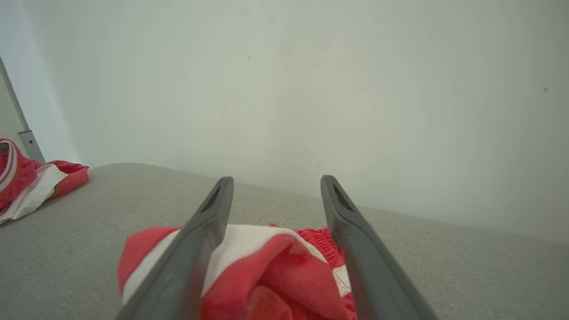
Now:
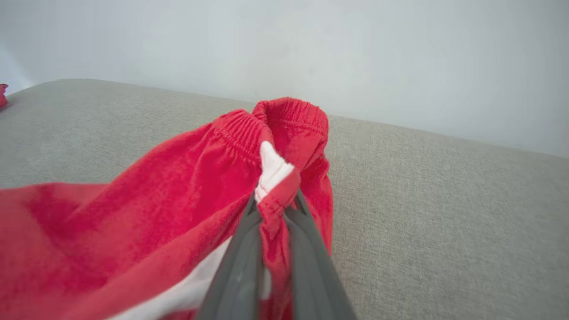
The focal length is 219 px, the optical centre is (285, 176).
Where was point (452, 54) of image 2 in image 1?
[423, 165]
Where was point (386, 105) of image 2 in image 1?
[378, 197]
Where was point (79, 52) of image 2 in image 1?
[137, 140]
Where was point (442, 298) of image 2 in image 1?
out of view
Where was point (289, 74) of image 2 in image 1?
[302, 170]
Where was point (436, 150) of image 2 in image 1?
[410, 236]
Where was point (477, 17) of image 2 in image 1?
[437, 142]
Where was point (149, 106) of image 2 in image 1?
[203, 191]
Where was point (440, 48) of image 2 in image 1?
[414, 160]
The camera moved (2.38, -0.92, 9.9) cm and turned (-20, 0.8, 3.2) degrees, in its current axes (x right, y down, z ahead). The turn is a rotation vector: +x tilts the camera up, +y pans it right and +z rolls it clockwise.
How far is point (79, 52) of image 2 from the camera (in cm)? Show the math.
In image 1: (137, 140)
Lens distortion: too large to triangulate
Depth by eye ≈ 58.3 cm
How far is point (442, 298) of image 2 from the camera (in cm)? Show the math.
In image 1: out of view, so can't triangulate
Depth by eye ≈ 11.4 cm
